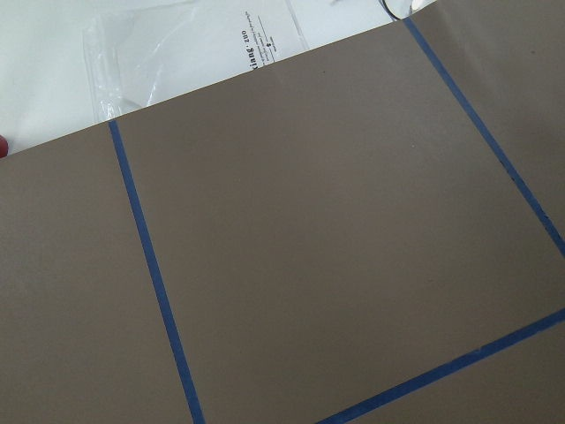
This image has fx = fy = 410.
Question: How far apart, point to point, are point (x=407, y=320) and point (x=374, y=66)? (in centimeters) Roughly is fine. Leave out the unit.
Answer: 31

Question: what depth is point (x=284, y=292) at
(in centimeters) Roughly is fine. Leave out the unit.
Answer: 41

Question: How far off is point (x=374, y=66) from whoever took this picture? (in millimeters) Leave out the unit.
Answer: 513

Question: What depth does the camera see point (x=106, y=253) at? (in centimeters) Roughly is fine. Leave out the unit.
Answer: 44

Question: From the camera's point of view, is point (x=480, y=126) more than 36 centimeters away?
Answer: Yes.

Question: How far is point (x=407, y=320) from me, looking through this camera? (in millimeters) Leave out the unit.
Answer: 401

